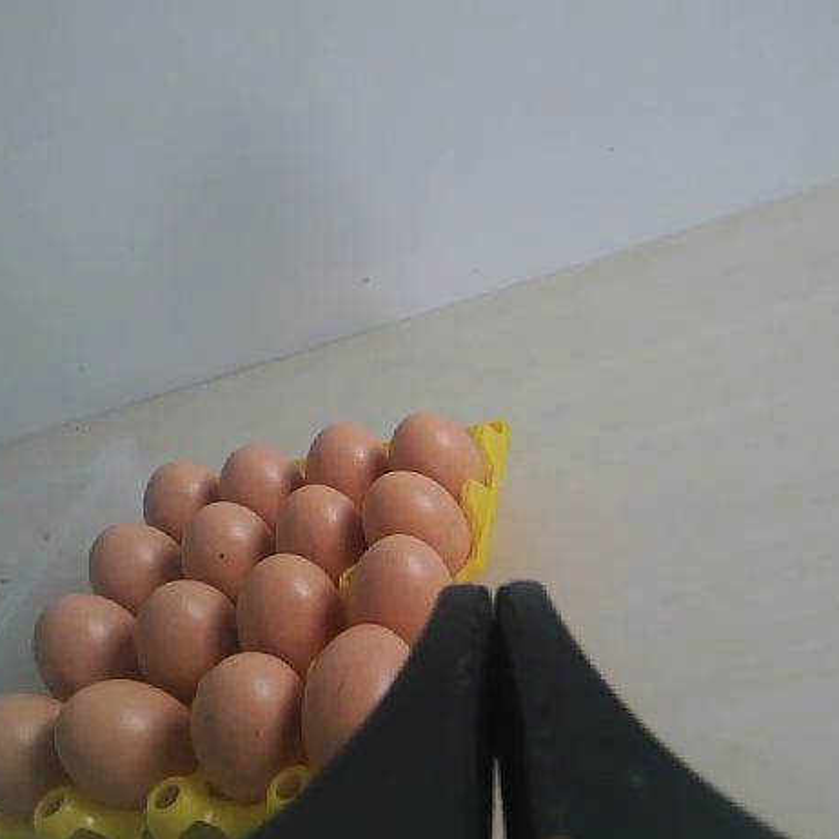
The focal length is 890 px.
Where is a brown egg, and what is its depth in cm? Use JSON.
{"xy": [4, 754], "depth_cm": 33.1}
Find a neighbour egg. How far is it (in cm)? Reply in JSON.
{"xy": [80, 645], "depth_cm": 36.4}
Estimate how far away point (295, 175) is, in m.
0.65
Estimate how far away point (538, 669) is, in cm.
9.2
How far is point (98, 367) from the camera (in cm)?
73.4
